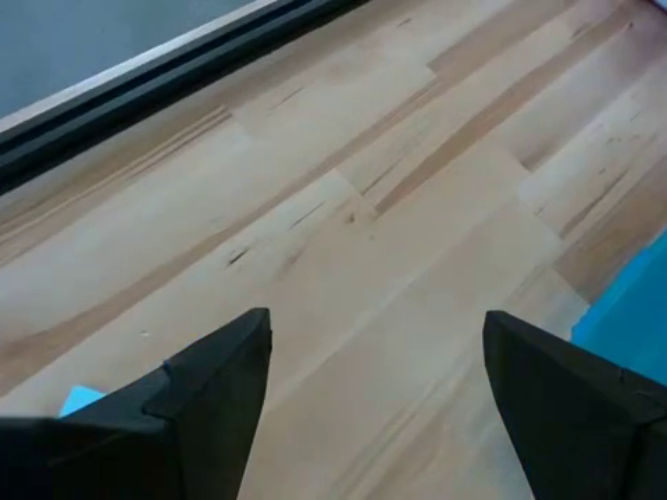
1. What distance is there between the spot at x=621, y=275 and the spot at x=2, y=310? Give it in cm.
approximately 35.4cm
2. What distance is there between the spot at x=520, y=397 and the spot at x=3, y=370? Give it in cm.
approximately 24.6cm
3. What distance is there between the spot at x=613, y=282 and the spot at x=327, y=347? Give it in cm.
approximately 18.1cm
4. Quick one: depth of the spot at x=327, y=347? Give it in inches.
approximately 10.0in
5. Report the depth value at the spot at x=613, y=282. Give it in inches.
approximately 10.7in
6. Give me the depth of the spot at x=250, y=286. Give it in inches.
approximately 10.2in
